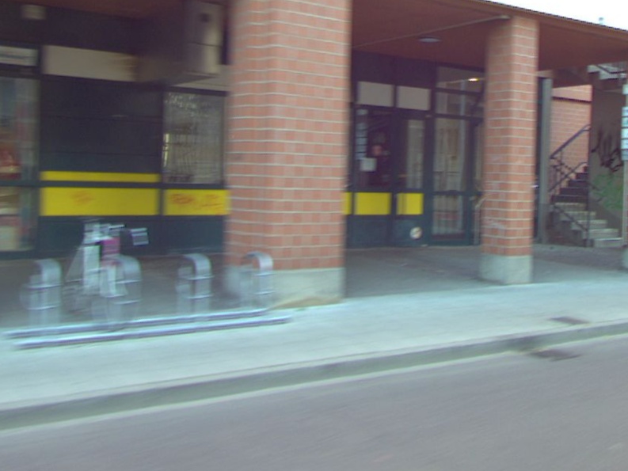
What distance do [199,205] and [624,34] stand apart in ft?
23.7

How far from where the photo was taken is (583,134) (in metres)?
21.6

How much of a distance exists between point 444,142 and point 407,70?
4.25 m

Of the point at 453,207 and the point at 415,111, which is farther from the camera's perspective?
the point at 453,207

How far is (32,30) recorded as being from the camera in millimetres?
10969

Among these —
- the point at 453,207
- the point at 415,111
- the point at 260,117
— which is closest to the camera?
the point at 260,117

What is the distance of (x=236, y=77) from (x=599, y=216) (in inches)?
439

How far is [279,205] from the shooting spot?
8.57 metres

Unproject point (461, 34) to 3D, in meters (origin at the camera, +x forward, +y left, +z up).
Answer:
(12.62, -2.40, 3.15)

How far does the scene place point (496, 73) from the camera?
11.1 m

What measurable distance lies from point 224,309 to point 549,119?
11316 millimetres

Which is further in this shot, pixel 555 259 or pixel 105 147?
pixel 555 259

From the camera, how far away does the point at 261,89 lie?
8.56 metres

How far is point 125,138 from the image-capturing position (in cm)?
1186

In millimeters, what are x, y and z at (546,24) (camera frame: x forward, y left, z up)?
(11519, -3460, 3023)

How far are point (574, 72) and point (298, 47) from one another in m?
10.8

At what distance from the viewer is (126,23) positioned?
11.7 m

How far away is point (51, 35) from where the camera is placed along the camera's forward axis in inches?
438

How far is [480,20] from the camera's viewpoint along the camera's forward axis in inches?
453

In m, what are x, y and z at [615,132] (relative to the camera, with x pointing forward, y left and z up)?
(17.32, -6.68, 2.21)

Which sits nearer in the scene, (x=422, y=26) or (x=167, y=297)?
(x=167, y=297)

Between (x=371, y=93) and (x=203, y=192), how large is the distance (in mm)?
3801

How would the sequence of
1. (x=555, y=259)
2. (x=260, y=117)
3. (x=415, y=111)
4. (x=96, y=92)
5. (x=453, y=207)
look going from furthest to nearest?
(x=453, y=207), (x=415, y=111), (x=555, y=259), (x=96, y=92), (x=260, y=117)
